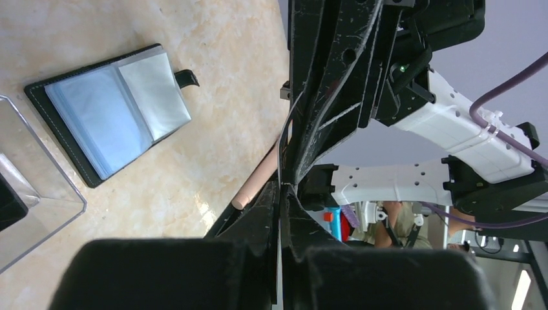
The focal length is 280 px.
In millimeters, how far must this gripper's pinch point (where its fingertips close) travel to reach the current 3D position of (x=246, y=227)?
63

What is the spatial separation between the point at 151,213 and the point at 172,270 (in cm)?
34.2

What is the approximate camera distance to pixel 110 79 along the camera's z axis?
0.278 meters

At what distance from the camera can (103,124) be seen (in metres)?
0.271

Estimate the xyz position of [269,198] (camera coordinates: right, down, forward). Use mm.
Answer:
(-4, 18, 116)

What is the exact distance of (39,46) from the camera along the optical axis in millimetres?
232

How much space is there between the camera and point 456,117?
12.21 inches

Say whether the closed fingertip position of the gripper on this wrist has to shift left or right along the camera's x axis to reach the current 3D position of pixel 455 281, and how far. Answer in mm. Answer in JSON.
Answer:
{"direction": "right", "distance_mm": 19}

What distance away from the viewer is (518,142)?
339mm

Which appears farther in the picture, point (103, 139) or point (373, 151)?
point (373, 151)

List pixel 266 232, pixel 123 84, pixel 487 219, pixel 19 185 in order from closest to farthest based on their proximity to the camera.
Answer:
pixel 266 232 → pixel 19 185 → pixel 123 84 → pixel 487 219

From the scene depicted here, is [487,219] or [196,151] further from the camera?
[487,219]

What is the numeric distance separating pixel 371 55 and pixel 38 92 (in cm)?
26.2

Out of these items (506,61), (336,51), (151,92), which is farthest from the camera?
(506,61)

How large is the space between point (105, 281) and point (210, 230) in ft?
1.411

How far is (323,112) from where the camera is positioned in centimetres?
16.4

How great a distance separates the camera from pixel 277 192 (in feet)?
0.420

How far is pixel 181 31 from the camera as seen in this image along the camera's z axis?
37.7 centimetres

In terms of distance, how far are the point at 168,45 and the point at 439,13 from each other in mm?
304

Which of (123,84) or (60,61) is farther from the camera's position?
(123,84)

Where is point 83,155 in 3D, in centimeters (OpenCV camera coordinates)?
(-18.4, 0.0, 26.1)

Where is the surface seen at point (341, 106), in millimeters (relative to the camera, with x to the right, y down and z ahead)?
(42, -32, 187)

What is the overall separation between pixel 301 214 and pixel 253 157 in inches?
18.20

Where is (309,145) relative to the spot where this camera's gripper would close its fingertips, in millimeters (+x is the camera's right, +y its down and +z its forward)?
(18, -25, 14)

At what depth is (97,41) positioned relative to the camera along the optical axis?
0.276m

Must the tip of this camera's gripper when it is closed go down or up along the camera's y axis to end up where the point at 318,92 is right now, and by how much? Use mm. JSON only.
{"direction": "up", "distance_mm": 55}

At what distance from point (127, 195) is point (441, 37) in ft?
1.144
